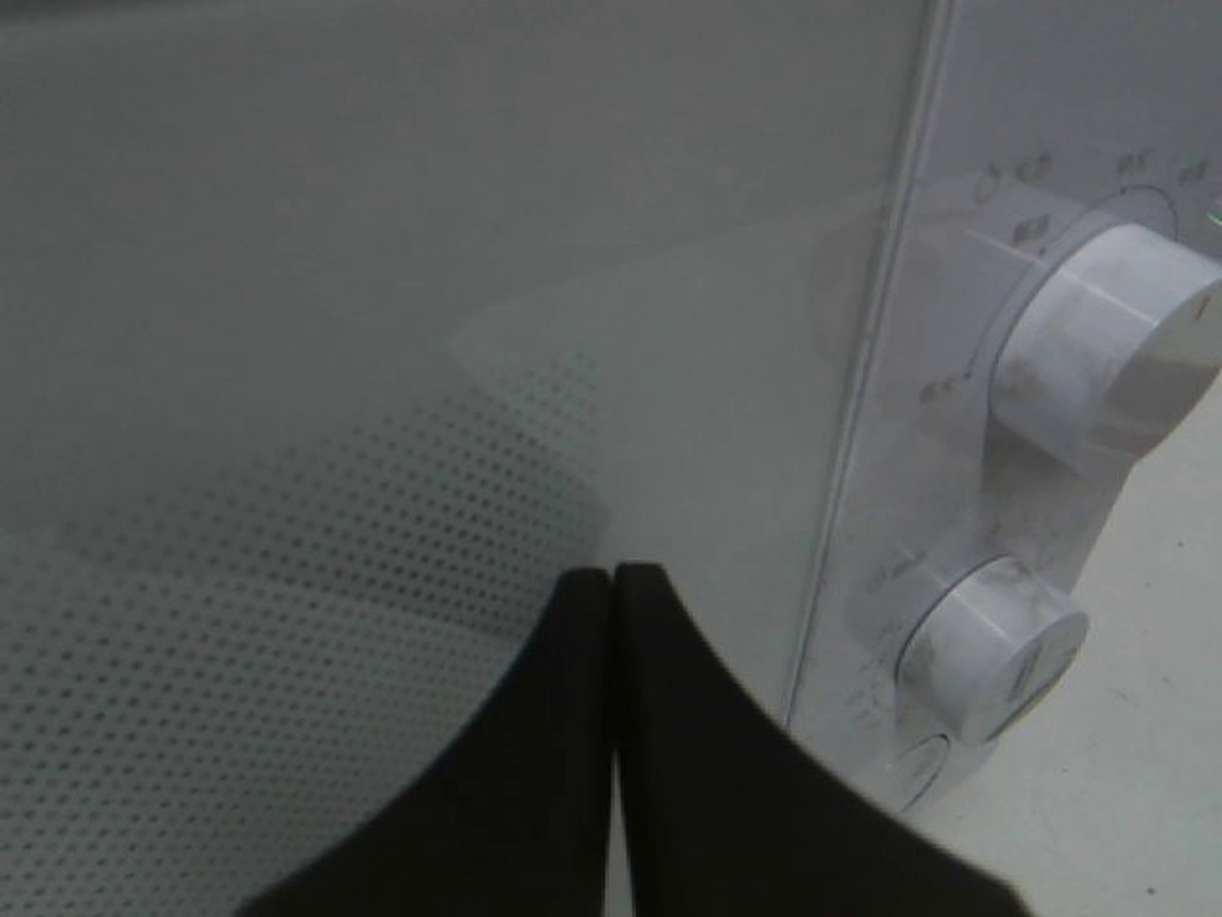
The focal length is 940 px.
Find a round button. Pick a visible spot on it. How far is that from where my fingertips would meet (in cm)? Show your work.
Where the fingertips would meet: pixel (606, 664), depth ≈ 12.1 cm
Round button: pixel (1003, 635), depth ≈ 17.7 cm
Forward = object depth − fingertip depth = 17.7 − 12.1 = 5.6 cm
Right of the fingertips ≈ 7.4 cm
Down from the fingertips ≈ 0.9 cm
Straight-line distance = √(forward² + right² + down²) = √(5.6² + 7.4² + 0.9²) = 9.3 cm
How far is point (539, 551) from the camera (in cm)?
11.4
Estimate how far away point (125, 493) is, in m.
0.080
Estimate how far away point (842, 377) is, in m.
0.133
